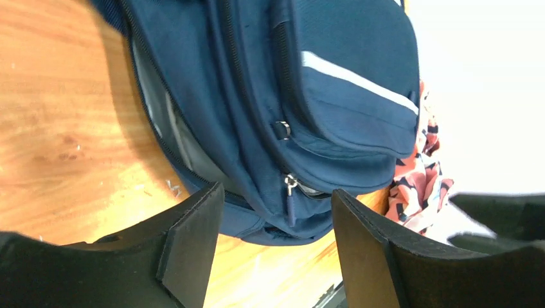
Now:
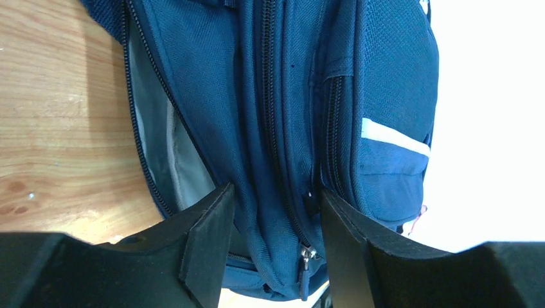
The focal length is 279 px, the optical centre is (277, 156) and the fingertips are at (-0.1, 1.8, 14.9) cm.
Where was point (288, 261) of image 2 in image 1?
[275, 192]
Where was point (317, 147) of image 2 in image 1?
[279, 86]
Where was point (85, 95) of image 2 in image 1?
[107, 78]
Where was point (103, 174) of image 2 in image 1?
[126, 135]
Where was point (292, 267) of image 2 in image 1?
[278, 196]
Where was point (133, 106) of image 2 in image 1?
[139, 85]
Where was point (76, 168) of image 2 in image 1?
[106, 129]
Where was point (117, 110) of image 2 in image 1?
[130, 89]
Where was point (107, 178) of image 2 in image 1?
[129, 138]
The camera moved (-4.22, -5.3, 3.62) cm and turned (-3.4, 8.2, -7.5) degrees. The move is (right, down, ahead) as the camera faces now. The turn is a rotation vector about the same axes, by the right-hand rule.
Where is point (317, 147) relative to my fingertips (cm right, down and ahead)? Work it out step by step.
Match in image 1: (279, 86)
Lens distortion: small
With the camera's turn undone = (279, 86) rotated by (3.4, -8.2, 7.5) degrees = (249, 66)
Parallax in y = 66 − 147 = -81 px
Pixels from centre = 66 − 156 = -90 px
Depth = (focal length × move down − pixels from centre × move ahead) ÷ parallax = (279 × (-5.3) − (-90) × 3.62) ÷ (-81) = (-1478.7 − (-325.8)) ÷ (-81) = -1152.9 ÷ (-81) = 14.2 cm
Right of the camera = (x − centre x) × depth ÷ focal length = (317 − 277) × 14.2 ÷ 279 = 2.0 cm
Down from the camera = (y − centre y) × depth ÷ focal length = (147 − 156) × 14.2 ÷ 279 = -0.5 cm
Offset = (right, down, depth) − fingertips = (2.0, -0.5, 14.2) − (-0.1, 1.8, 14.9) = (2.1, -2.3, -0.7) cm
Would the fingertips close on that exact spot? no
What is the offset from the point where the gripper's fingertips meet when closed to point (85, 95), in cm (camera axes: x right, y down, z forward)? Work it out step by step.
Match in image 1: (107, 78)
Lens distortion: small
With the camera's turn undone = (107, 78) rotated by (3.4, -8.2, 7.5) degrees = (57, 23)
Parallax in y = 23 − 95 = -72 px
Pixels from centre = 23 − 156 = -133 px
Depth = (focal length × move down − pixels from centre × move ahead) ÷ parallax = (279 × (-5.3) − (-133) × 3.62) ÷ (-72) = (-1478.7 − (-481.46)) ÷ (-72) = -997.24 ÷ (-72) = 13.9 cm
Right of the camera = (x − centre x) × depth ÷ focal length = (85 − 277) × 13.9 ÷ 279 = -9.6 cm
Down from the camera = (y − centre y) × depth ÷ focal length = (95 − 156) × 13.9 ÷ 279 = -3.0 cm
Offset = (right, down, depth) − fingertips = (-9.6, -3.0, 13.9) − (-0.1, 1.8, 14.9) = (-9.5, -4.8, -1.0) cm
Would the fingertips close on that exact spot? no
